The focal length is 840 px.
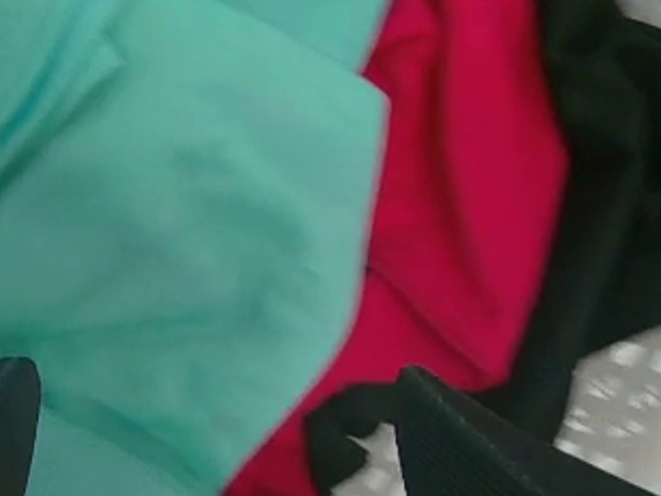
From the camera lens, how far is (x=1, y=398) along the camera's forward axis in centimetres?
12.3

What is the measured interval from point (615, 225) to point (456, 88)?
0.175 feet

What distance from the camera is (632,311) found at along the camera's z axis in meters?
0.224

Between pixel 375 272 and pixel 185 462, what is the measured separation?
73 millimetres

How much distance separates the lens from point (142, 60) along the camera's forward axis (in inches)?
7.33

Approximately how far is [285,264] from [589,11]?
10.6cm

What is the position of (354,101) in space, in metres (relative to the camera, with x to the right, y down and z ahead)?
(0.005, -0.036, 0.214)

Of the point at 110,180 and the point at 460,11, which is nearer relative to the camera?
the point at 110,180

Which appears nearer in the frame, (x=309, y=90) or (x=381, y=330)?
(x=309, y=90)

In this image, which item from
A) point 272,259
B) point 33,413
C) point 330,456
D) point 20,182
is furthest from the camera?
point 330,456

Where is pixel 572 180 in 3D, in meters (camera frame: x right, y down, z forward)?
(0.063, -0.018, 0.234)

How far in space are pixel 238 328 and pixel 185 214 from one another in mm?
35

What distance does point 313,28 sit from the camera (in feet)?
0.691

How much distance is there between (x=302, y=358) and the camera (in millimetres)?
221

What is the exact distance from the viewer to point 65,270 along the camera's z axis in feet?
0.640

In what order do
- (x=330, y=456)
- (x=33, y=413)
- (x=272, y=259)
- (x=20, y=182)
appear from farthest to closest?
1. (x=330, y=456)
2. (x=272, y=259)
3. (x=20, y=182)
4. (x=33, y=413)

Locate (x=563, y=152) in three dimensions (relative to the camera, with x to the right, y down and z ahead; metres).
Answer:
(0.061, -0.025, 0.235)

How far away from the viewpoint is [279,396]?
0.731 ft

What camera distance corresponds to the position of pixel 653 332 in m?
0.221

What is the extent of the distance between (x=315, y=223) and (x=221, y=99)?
4.0cm

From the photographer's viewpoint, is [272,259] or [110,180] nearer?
[110,180]

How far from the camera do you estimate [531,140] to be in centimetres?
23.3

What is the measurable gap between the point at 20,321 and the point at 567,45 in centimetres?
15.9
